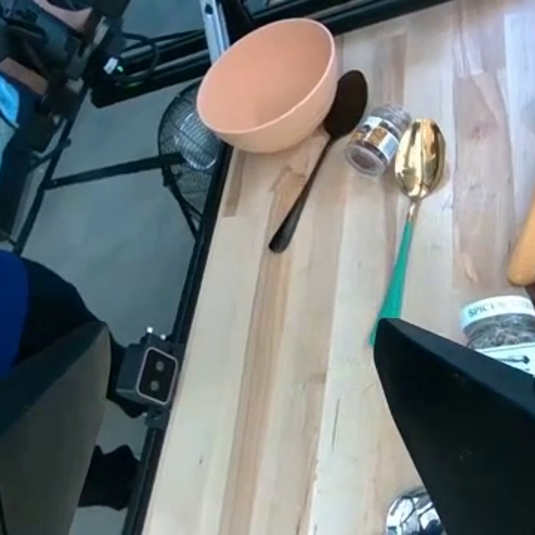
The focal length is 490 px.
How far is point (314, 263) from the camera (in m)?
0.43
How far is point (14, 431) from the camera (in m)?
0.06
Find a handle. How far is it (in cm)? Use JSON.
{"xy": [525, 269], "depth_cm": 33.7}
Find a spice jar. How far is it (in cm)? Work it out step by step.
Pixel: (376, 138)
Endpoints: (361, 171), (393, 105)
Apparent span = √((393 − 361)² + (171 − 105)²) = 73 px
Physical span ≈ 6.2 cm
Depth = focal length × physical span / apparent span = 490 × 6.2 / 73 = 41.6 cm
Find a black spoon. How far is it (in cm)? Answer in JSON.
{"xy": [349, 103], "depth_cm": 48.4}
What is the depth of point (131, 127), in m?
2.30
